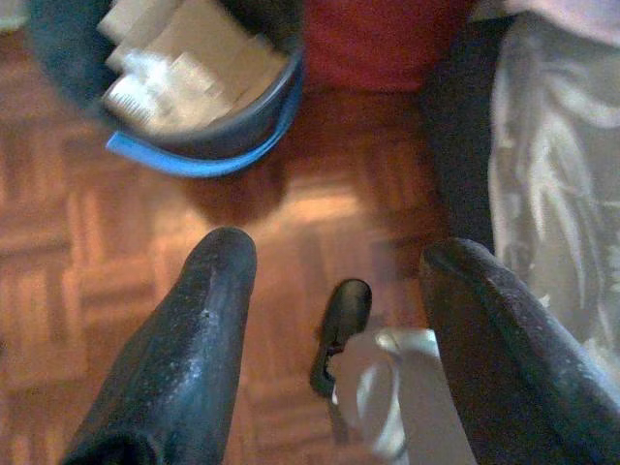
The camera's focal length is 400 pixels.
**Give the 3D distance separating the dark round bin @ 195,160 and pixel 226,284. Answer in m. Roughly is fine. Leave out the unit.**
0.40

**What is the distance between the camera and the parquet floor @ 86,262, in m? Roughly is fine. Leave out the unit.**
0.62

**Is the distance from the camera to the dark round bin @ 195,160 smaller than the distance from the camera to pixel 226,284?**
No.

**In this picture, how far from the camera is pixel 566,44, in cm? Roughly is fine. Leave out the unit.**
38

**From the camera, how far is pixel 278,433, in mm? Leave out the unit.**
618

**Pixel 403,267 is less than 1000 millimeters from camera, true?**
Yes.

